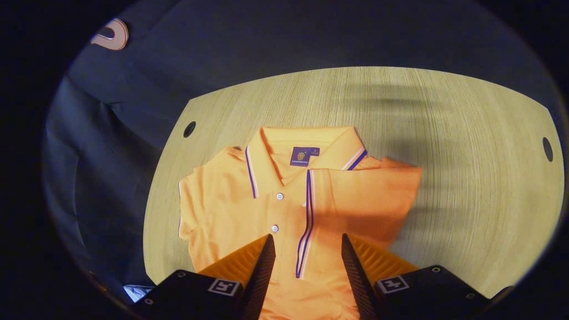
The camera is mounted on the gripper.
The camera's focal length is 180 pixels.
1. Estimate how far from the lens the orange polo shirt at pixel (302, 204) is.
Options: 8.1 in | 1.8 in | 3.8 in | 17.4 in
8.1 in
2. Estimate how far from the lens the surface at (157, 110) is.
Options: 43.6 in | 20.2 in | 202.4 in | 93.9 in
20.2 in
3. In terms of distance from the camera, does the surface at (443, 187) exceed the surface at (228, 200)?
Options: No | Yes
No
4. How far is it from the orange polo shirt at pixel (302, 204) over to the surface at (157, 110)?
Options: 12.3 in | 25.3 in | 17.7 in | 36.3 in
25.3 in
5. nearer the camera? the surface at (398, 259) or the surface at (212, 246)
Options: the surface at (398, 259) | the surface at (212, 246)
the surface at (398, 259)
6. Measure how far the surface at (398, 259) and the surface at (323, 217) are from each other.
Options: 6.5 in | 4.3 in
4.3 in
7. If I'm looking through this camera, how far away is the surface at (439, 255)?
Options: 4.3 in | 2.0 in
4.3 in
8. The surface at (439, 255) from the surface at (443, 187), distance?
Options: 3.6 in | 1.0 in | 1.9 in
3.6 in
